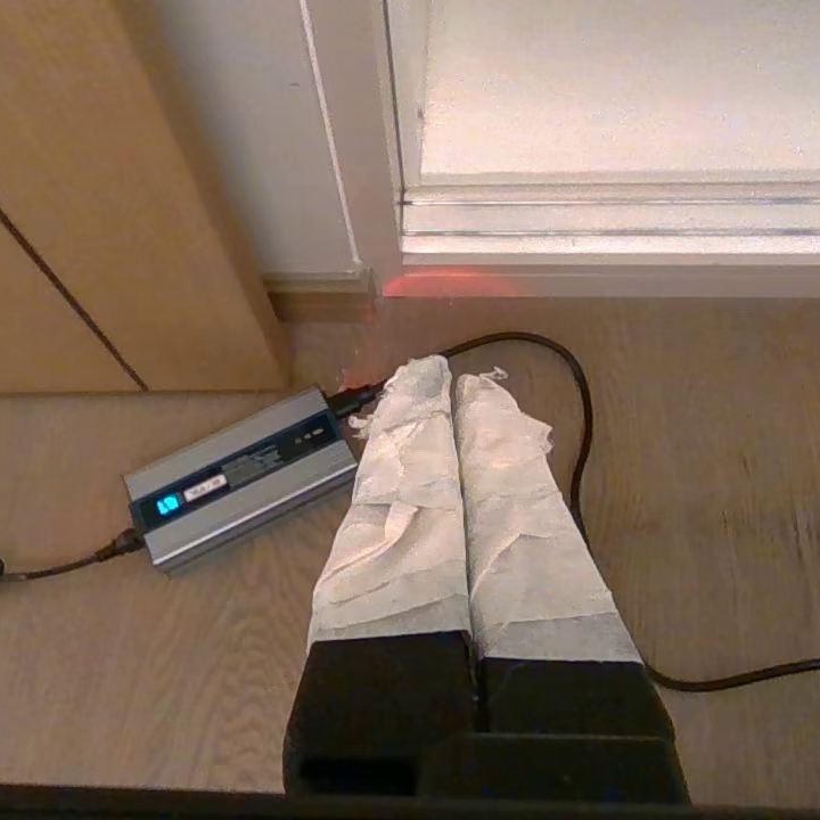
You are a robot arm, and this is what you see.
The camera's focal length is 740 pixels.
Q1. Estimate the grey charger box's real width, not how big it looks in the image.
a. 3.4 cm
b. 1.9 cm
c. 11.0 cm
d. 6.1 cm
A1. c

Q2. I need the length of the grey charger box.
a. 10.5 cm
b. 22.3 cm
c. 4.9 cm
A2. b

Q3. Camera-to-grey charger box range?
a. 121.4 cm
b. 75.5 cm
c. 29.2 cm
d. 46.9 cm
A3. b

